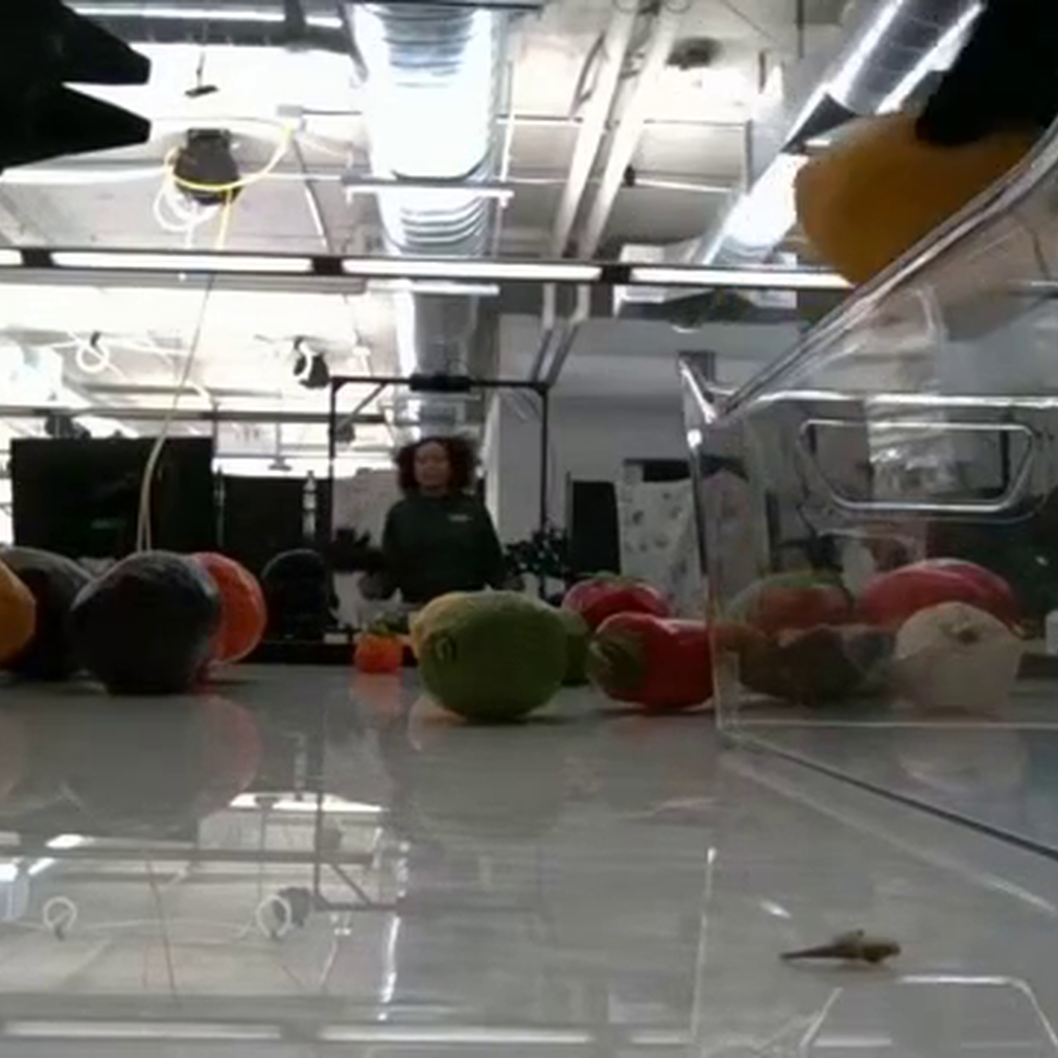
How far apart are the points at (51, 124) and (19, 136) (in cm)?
1.6
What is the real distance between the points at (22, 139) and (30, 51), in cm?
6.7
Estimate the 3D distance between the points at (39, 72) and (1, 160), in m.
0.076
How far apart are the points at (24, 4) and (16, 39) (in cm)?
2.0
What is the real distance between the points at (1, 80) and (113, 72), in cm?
8.1
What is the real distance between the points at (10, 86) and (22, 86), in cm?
0.5
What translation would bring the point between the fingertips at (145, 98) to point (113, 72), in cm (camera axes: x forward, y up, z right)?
-3.3, -0.3, -0.3
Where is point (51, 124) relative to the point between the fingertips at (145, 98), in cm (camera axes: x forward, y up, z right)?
1.0, -0.8, -4.8
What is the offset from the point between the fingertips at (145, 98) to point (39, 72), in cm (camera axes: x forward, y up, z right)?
-4.5, -0.9, -2.9
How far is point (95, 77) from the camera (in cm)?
41.0
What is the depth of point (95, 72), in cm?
40.6
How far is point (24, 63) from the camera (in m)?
0.391
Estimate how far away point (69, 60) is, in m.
0.400
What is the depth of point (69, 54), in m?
0.400
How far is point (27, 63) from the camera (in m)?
0.391
